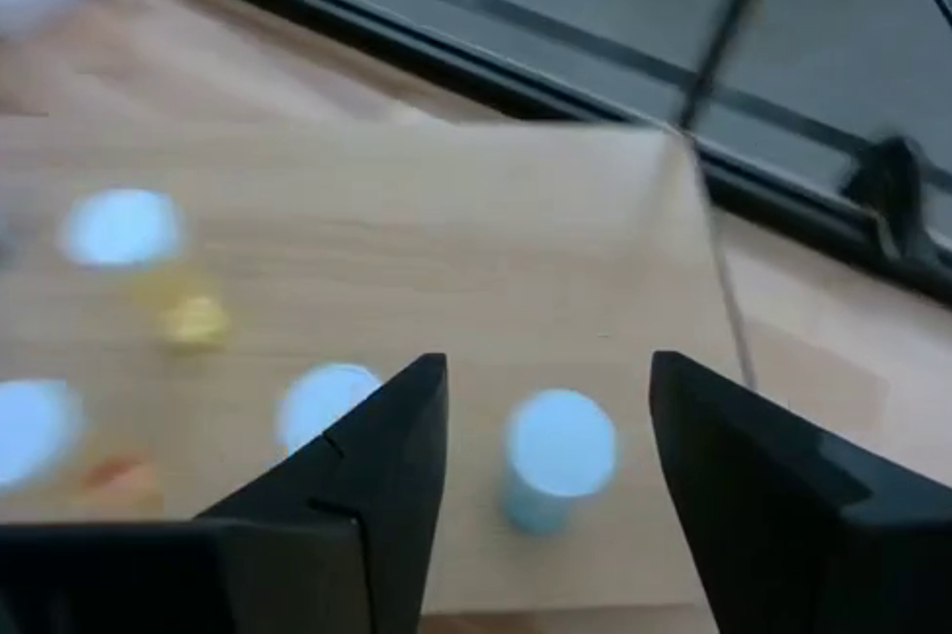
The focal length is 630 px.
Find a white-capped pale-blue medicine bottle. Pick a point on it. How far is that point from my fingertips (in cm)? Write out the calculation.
Where the fingertips would meet: pixel (564, 383), depth ≈ 10.9 cm
White-capped pale-blue medicine bottle: pixel (558, 449), depth ≈ 14.9 cm
Forward = object depth - fingertip depth = 14.9 - 10.9 = 4.0 cm
Right of the fingertips ≈ 0.3 cm
Down from the fingertips ≈ 2.3 cm
Straight-line distance = √(forward² + right² + down²) = √(4.0² + 0.3² + 2.3²) = 4.6 cm
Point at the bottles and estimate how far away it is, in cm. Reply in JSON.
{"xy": [116, 227], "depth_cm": 17.5}
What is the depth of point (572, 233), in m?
0.26
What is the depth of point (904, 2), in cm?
177.9
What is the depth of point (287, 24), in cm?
38.5
